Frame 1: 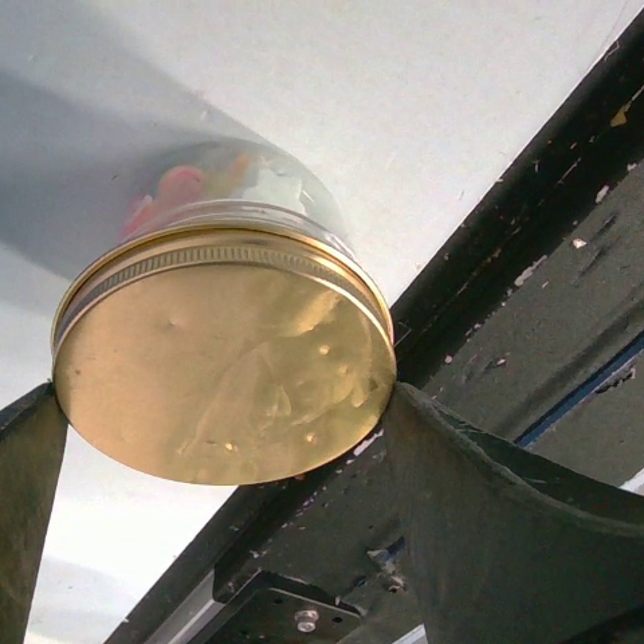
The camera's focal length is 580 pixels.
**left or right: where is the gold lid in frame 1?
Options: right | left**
left

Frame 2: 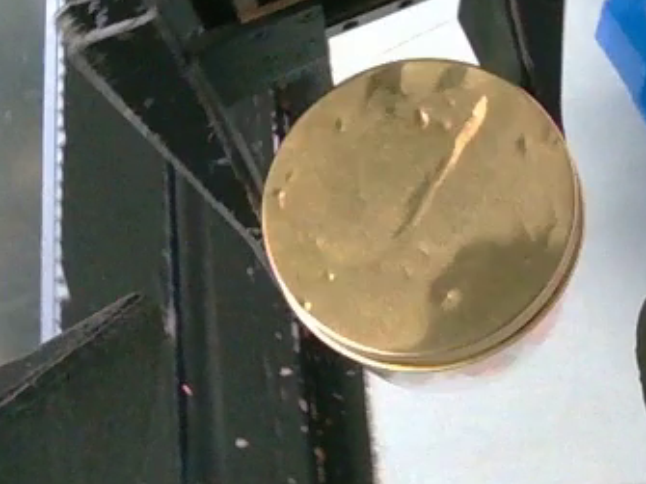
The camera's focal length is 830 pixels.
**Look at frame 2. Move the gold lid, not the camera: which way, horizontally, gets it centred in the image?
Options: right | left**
left

